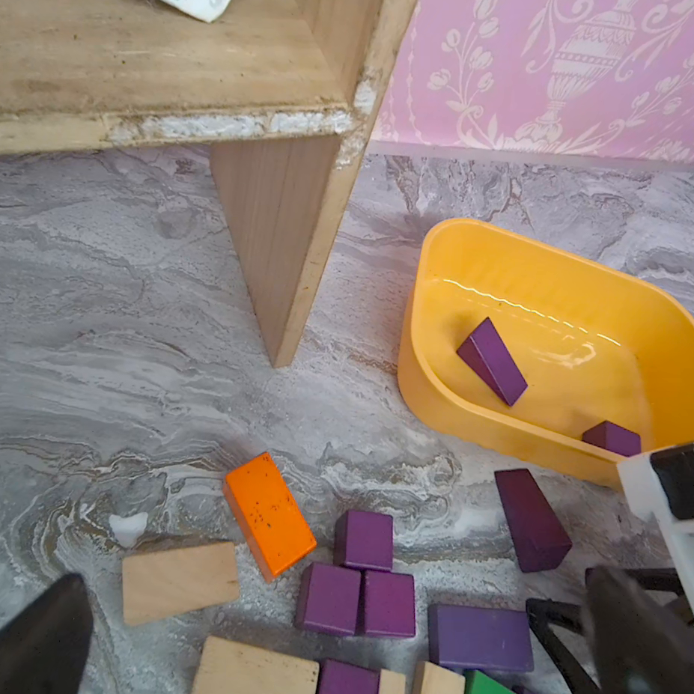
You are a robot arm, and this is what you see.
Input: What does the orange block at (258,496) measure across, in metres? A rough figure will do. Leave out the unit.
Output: 0.03
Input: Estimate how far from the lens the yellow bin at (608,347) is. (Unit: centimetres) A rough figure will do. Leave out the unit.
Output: 46
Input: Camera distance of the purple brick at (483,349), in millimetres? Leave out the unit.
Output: 401
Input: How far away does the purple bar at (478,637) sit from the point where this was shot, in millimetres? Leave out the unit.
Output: 298
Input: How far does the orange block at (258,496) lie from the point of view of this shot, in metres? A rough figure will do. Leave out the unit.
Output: 0.29
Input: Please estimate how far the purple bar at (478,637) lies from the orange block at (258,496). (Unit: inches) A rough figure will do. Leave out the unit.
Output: 6
